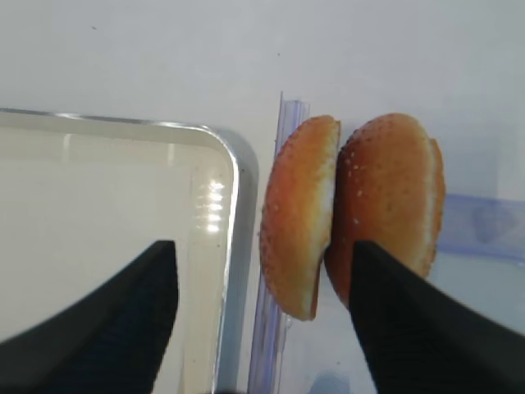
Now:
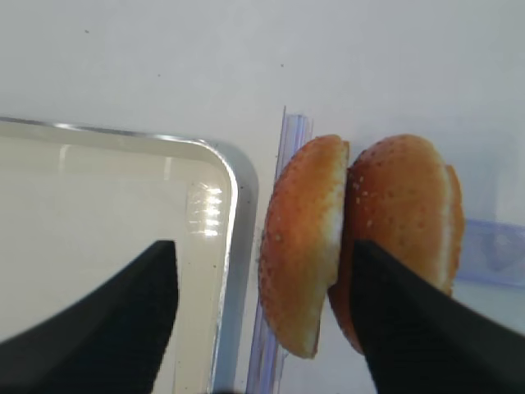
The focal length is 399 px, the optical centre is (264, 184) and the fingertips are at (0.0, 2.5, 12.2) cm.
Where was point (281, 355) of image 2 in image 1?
[284, 327]
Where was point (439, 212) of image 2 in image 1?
[422, 179]
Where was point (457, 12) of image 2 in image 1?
out of view
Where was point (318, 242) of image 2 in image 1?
[312, 209]
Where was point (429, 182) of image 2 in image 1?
[413, 154]
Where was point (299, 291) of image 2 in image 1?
[296, 254]
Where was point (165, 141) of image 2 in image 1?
[169, 128]
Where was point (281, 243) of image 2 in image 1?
[279, 212]
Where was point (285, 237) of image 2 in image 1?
[283, 206]
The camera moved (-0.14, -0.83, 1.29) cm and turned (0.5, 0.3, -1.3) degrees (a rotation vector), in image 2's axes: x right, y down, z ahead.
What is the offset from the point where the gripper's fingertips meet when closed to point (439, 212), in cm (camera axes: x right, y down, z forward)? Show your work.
In image 1: (422, 179)
Lens distortion: small
With the camera's turn undone = (422, 179) rotated by (-0.5, -0.3, 1.3) degrees = (420, 186)
Disparity in y = 186 - 212 = -26 px
Pixels from centre = 186 - 184 = 2 px
Depth = (focal length * move down - pixels from centre * move ahead) / disparity = (399 * (-0.83) - 2 * 1.29) / (-26) = (-331.17 - 2.58) / (-26) = -333.75 / (-26) = 12.8 cm
Right of the camera = (x - centre x) * depth / focal length = (439 - 264) * 12.8 / 399 = 5.6 cm
Down from the camera = (y - centre y) * depth / focal length = (212 - 184) * 12.8 / 399 = 0.9 cm
Offset = (right, down, depth) - fingertips = (5.6, 0.9, 12.8) - (0.0, 2.5, 12.2) = (5.6, -1.6, 0.6) cm
Between the fingers? no
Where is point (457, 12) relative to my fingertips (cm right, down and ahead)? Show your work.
In image 1: out of view, so can't triangulate
Estimated depth ~ 22.4 cm
Right of the camera ~ 10.7 cm
Down from the camera ~ -9.5 cm
Offset = (right, down, depth) - fingertips = (10.7, -9.5, 22.4) - (0.0, 2.5, 12.2) = (10.7, -12.0, 10.2) cm
Between the fingers? no
